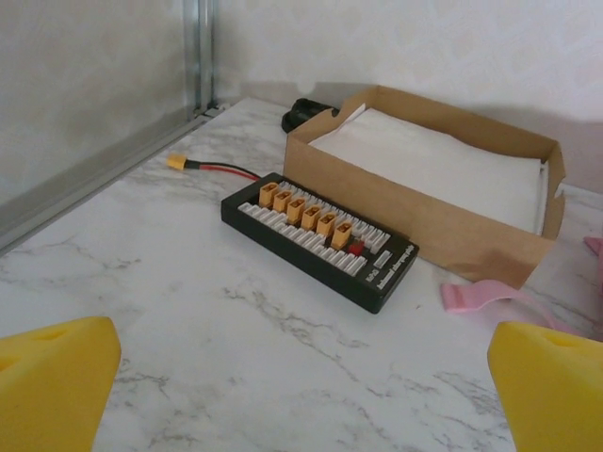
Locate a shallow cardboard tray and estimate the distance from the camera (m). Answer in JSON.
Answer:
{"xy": [415, 221], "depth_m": 0.279}

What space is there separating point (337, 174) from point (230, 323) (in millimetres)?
142

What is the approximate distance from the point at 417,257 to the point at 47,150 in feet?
1.106

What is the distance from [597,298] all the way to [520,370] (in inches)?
10.88

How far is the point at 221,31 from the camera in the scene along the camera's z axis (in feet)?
1.575

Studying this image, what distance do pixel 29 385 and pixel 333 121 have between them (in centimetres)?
35.8

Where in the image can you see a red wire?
[221, 169]

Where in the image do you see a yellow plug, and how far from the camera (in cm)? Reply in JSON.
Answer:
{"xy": [176, 163], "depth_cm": 35.0}

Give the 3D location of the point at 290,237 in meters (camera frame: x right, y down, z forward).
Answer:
(-0.007, 0.010, 0.266)

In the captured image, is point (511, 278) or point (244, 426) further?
point (511, 278)

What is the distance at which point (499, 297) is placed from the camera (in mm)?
259

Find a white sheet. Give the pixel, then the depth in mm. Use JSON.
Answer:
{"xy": [433, 165], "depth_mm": 344}

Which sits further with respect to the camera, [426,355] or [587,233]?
[587,233]

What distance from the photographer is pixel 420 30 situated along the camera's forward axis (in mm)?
404

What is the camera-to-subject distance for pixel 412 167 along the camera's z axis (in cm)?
33.6

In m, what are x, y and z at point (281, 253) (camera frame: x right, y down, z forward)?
(-0.014, 0.022, 0.271)

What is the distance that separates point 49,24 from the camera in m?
0.294

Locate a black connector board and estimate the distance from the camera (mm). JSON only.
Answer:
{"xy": [320, 240], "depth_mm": 270}

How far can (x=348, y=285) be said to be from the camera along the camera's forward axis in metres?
0.247

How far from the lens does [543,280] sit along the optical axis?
29.4cm

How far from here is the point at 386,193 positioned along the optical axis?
0.280 meters

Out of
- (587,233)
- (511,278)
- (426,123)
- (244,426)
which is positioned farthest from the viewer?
(426,123)
